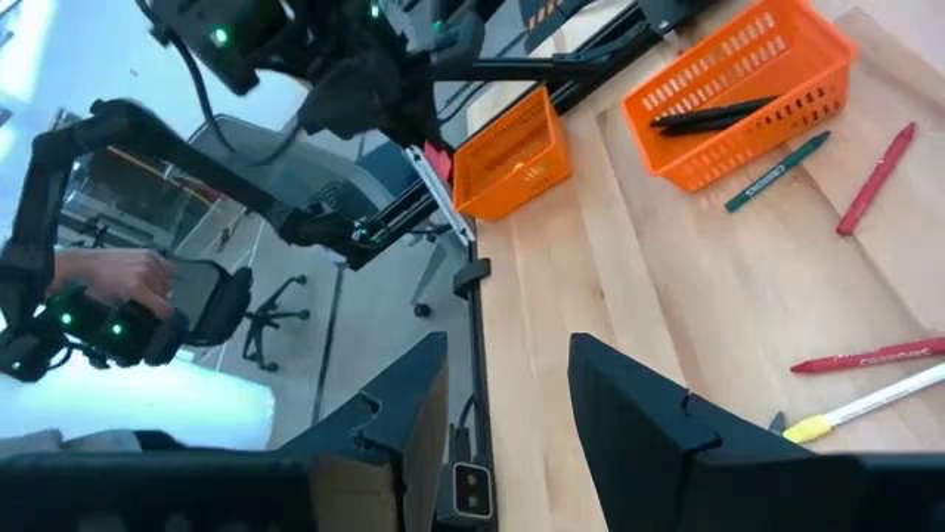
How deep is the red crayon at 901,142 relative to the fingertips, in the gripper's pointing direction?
Approx. 0.236 m.

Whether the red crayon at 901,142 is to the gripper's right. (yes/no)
Yes.

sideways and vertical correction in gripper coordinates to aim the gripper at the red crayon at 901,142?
0.283 m right and 0.024 m up.

